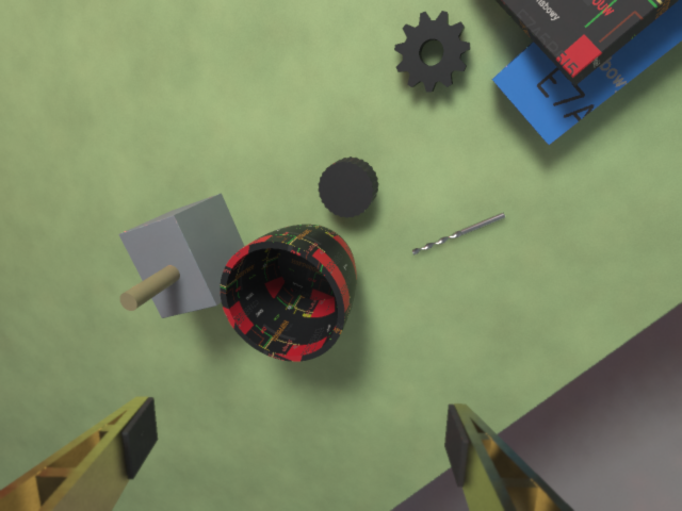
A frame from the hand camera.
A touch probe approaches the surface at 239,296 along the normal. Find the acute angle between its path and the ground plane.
3 deg

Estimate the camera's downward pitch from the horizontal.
63 deg

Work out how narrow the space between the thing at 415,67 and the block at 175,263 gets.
161 mm

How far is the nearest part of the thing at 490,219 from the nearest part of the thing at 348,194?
44 mm

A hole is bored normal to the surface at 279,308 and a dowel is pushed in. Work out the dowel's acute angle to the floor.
11 deg

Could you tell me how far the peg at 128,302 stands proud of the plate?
44 mm

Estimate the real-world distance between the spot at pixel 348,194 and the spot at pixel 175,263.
128 mm

